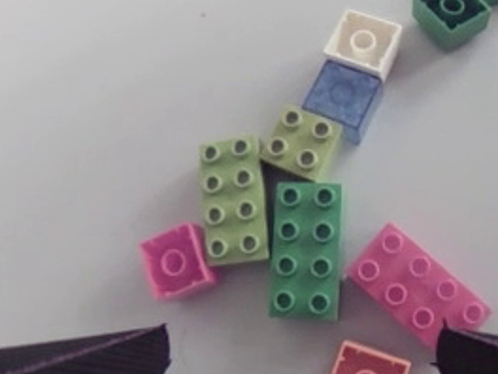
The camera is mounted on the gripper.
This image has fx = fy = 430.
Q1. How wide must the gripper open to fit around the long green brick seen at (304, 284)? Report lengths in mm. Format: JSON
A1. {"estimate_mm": 31}

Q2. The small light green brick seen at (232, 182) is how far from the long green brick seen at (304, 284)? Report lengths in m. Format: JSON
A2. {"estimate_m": 0.061}

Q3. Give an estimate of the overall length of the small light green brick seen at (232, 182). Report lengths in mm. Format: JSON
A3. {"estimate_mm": 60}

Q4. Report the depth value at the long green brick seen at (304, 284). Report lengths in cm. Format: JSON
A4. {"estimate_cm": 19.0}

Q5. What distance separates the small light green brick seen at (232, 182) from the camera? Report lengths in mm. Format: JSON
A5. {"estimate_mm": 206}

